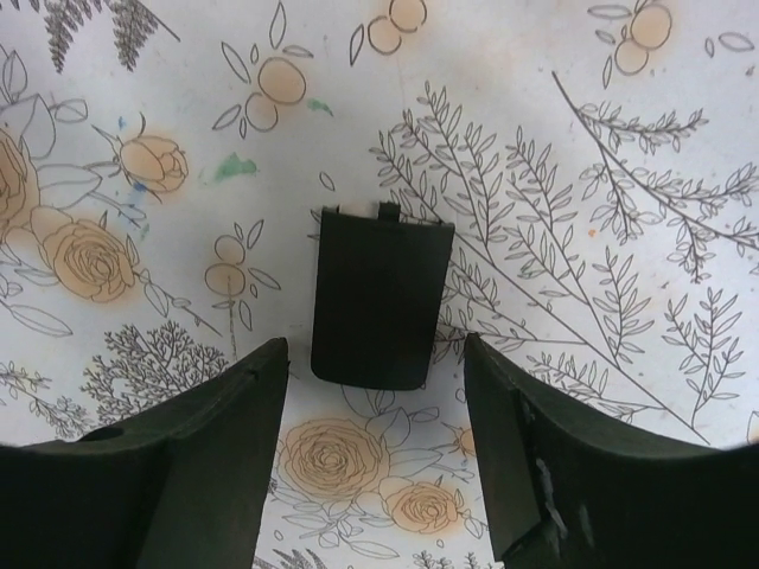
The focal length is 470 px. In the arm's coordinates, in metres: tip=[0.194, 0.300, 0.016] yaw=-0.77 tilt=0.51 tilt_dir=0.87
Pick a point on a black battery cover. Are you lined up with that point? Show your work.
Black battery cover: pixel (376, 295)
Spot straight below the gripper: (375, 349)
Error right in the image ~ 0.000 m
Error up in the image ~ 0.019 m
Image right, in the arm's axes = (cos(yaw), sin(yaw)) = (cos(-0.77), sin(-0.77)) = (0.718, -0.696)
Image up, in the arm's axes = (-sin(yaw), cos(yaw)) = (0.696, 0.718)
Move = error right * image right + error up * image up = 0.000 * (0.718, -0.696) + 0.019 * (0.696, 0.718) = (0.013, 0.014) m
New position = tip + move = (0.194, 0.300) + (0.013, 0.014) = (0.207, 0.314) m
Length of the move = sqrt(0.013**2 + 0.014**2) = 0.019 m
Lined up (within 0.02 m)? 0.019 < 0.02, so yes
